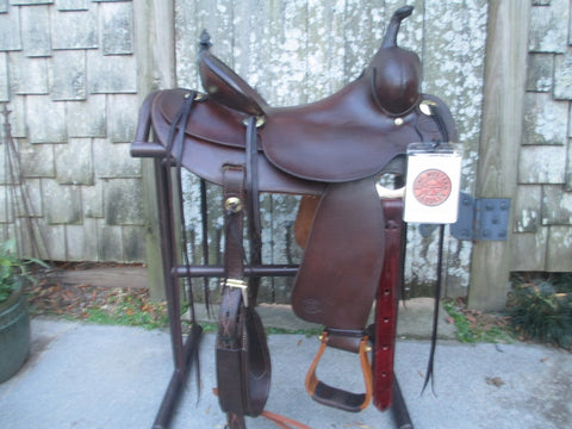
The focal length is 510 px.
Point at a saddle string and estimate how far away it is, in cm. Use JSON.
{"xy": [176, 161], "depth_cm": 115.4}
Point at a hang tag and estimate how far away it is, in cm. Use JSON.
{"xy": [433, 184], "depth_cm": 105.9}
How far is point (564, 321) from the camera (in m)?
1.629
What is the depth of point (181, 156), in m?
1.164
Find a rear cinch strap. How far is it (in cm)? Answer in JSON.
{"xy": [240, 319], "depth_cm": 111.2}
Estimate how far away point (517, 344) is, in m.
1.638
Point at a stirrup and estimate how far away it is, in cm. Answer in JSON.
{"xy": [340, 393], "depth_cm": 122.1}
